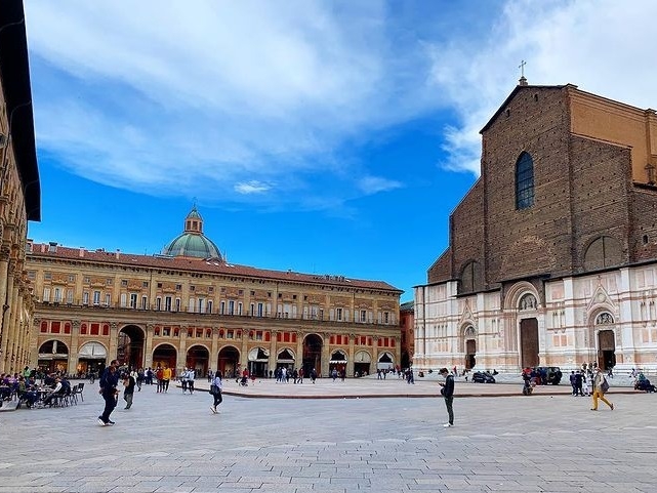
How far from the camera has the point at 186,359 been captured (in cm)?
6836

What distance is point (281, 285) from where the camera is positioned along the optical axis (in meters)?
75.0

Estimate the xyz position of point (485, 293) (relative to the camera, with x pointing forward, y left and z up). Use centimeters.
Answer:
(5462, -1338, -402)

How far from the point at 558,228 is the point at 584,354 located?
9587 millimetres

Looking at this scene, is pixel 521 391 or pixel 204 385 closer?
pixel 521 391

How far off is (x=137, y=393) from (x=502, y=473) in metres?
27.5

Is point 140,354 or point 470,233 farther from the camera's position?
point 140,354

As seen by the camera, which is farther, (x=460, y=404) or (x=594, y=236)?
(x=594, y=236)

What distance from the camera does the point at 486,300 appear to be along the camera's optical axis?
5455 centimetres

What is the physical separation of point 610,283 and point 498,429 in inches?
1295

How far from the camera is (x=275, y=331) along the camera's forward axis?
73.4m

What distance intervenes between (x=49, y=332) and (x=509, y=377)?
43.3m

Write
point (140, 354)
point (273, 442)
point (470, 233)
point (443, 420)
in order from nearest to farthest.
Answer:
point (273, 442) → point (443, 420) → point (470, 233) → point (140, 354)

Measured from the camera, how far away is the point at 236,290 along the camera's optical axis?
7217 centimetres

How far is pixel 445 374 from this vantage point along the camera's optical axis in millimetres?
15989

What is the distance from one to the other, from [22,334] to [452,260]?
36371 millimetres

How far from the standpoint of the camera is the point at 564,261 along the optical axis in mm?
47303

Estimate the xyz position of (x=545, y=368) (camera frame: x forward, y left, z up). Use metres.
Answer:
(44.56, -15.15, -8.50)

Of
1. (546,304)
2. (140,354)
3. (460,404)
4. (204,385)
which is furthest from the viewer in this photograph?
(140,354)

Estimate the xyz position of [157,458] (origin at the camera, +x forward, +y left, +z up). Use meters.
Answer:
(9.96, 2.64, -3.28)

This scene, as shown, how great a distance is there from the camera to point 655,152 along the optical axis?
2039 inches

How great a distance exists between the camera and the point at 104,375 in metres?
15.4

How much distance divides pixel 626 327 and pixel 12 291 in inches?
1440
